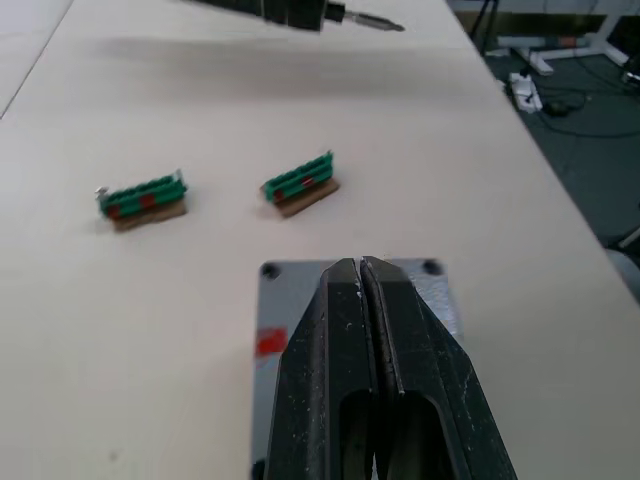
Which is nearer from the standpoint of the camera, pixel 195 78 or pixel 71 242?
pixel 71 242

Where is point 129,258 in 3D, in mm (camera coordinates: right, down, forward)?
(-102, 9, 207)

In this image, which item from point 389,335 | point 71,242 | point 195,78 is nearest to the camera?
point 389,335

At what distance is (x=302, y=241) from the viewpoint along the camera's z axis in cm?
21.7

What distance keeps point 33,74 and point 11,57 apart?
4.2 centimetres

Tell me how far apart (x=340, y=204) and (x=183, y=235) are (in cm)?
9.1

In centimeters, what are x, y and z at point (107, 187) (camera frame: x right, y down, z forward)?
(-13.0, -3.2, 23.7)

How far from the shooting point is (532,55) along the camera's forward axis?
61.91 inches

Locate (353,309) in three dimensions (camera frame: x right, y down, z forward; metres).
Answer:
(0.006, 0.012, 0.071)

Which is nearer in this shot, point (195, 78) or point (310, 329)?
point (310, 329)

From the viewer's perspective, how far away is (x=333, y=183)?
23.9cm

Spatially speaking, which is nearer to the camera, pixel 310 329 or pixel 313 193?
pixel 310 329

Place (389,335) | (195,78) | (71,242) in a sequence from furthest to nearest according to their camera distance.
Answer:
(195,78) > (71,242) > (389,335)

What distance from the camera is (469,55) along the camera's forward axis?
0.336m

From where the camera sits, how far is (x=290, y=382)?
62 millimetres

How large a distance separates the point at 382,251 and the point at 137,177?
15.6 cm

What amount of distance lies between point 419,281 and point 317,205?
10.7cm

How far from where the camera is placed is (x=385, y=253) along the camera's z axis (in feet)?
0.693

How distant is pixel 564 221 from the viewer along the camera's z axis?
0.742 ft

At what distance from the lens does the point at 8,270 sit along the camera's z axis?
0.200 metres

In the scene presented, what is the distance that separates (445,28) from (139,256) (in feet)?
1.080

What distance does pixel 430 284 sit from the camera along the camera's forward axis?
0.138 m

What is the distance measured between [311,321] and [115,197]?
187 mm
